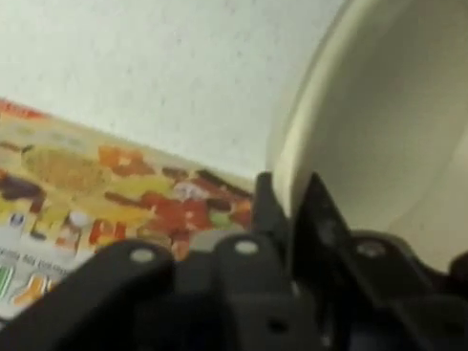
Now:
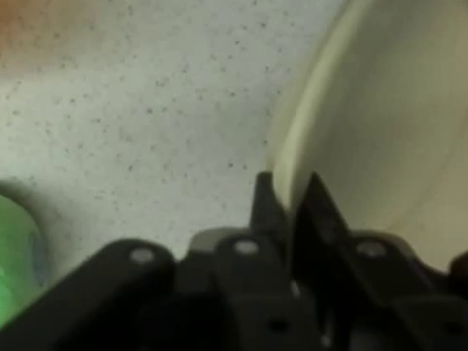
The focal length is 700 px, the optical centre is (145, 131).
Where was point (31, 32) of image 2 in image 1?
out of view
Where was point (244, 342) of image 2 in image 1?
on the gripper
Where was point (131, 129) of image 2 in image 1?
out of view
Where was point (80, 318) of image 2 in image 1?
on the gripper
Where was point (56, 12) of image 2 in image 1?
out of view
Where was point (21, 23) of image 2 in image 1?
out of view
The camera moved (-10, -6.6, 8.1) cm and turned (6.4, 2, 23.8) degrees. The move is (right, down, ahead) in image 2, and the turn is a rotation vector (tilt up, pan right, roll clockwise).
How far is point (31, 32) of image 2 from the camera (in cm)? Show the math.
Same point in image 1: out of view, so can't triangulate
Depth by eye ≈ 26.5 cm
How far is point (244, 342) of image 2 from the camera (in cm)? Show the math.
Same point in image 1: it moves with the camera, so can't triangulate
Depth by eye ≈ 9.2 cm
